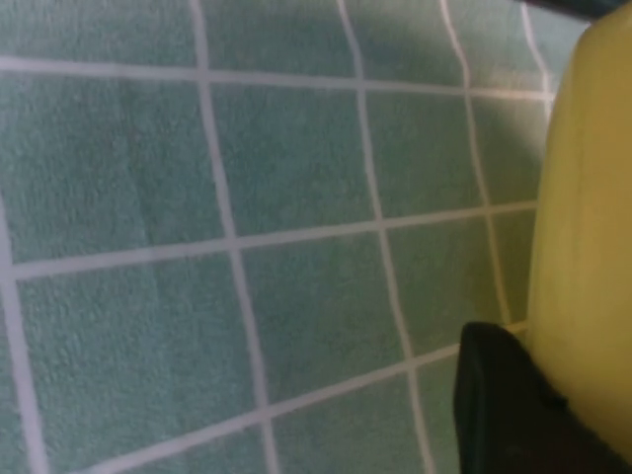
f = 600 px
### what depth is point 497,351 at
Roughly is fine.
10 centimetres

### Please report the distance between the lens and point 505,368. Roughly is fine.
9 centimetres

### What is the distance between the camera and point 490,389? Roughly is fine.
9 centimetres

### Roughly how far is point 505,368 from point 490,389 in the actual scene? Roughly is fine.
1 centimetre

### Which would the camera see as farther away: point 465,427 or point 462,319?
point 462,319

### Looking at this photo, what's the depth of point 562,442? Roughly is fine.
7 centimetres

